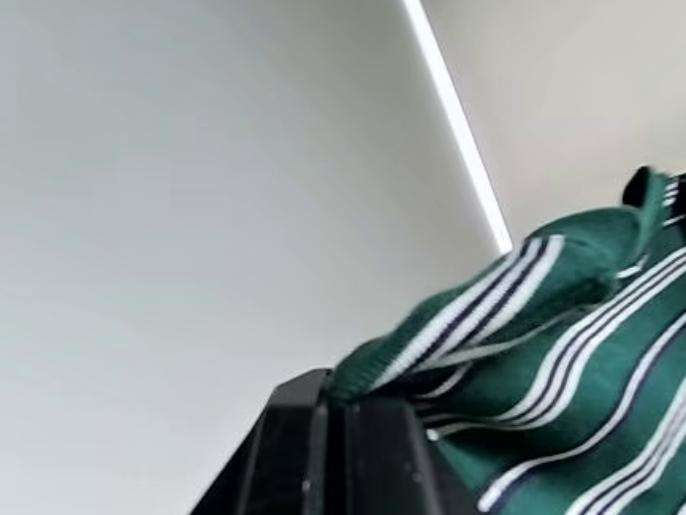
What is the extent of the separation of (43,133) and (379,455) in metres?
0.63

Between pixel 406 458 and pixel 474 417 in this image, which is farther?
pixel 474 417

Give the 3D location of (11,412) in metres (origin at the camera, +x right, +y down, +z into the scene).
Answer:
(-0.329, 0.154, 0.452)

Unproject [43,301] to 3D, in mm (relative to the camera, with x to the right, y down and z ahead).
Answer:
(-320, 48, 502)

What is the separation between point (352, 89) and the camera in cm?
93.8

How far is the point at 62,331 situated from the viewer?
504 millimetres

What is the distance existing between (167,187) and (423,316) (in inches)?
23.94

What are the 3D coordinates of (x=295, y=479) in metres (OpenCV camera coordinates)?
(-0.006, 0.029, 0.060)

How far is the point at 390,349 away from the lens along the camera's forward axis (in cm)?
8.0

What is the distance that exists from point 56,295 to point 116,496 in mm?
227

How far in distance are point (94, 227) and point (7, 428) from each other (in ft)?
0.77

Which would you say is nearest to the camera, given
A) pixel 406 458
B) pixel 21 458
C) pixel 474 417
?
pixel 406 458

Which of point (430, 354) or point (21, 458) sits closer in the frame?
point (430, 354)

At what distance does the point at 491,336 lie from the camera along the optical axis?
87 millimetres

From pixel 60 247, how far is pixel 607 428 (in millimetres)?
567

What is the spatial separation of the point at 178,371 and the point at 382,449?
551mm

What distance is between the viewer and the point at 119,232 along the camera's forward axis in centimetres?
57.6

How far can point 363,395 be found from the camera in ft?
0.25

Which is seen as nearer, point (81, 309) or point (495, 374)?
point (495, 374)

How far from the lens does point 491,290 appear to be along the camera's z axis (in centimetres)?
8.7

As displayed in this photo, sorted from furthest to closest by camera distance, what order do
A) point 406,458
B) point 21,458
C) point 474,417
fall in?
point 21,458, point 474,417, point 406,458

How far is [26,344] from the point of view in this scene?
480 mm

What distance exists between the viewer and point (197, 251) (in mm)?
630
